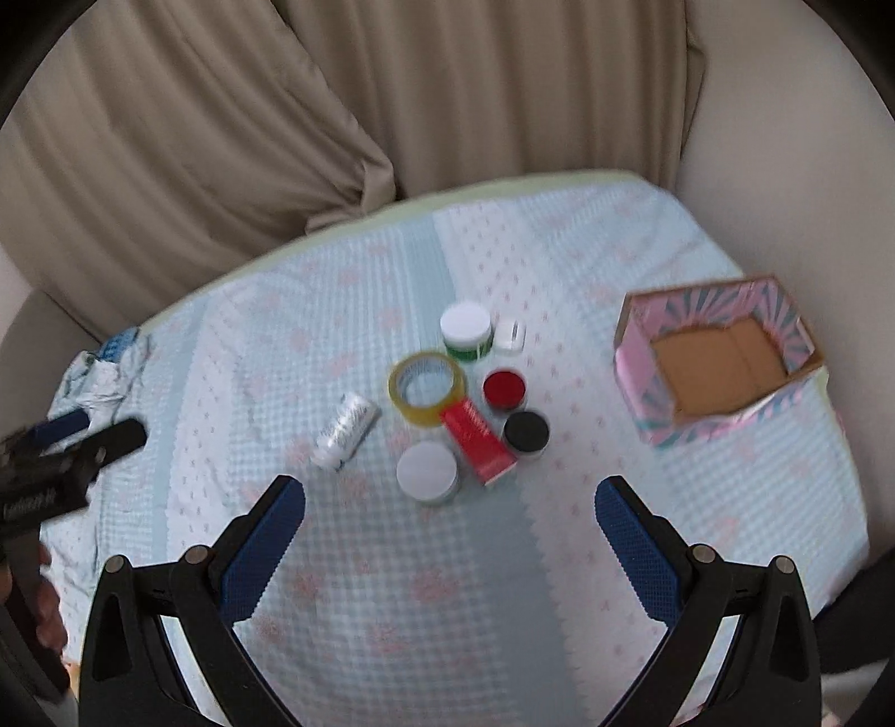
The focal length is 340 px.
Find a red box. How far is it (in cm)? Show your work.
Position in the image: (486, 453)
Endpoints: (462, 451), (490, 430)
Size in pixels = √((490 − 462)² + (451 − 430)²) = 35 px
Actual size ≈ 4.0 cm
Distance from the camera = focal length × actual size ÷ size in pixels = 340 × 4.0 ÷ 35 = 38.9 cm
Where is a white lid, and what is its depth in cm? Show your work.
Position in the image: (427, 468)
Endpoints: (427, 441), (427, 503)
Size in pixels = 503 − 441 = 62 px
Actual size ≈ 7.2 cm
Distance from the camera = focal length × actual size ÷ size in pixels = 340 × 7.2 ÷ 62 = 39.5 cm
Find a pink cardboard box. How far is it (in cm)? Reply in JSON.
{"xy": [710, 359], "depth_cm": 39.2}
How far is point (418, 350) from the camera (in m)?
0.50
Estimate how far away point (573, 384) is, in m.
0.43
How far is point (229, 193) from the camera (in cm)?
64.6
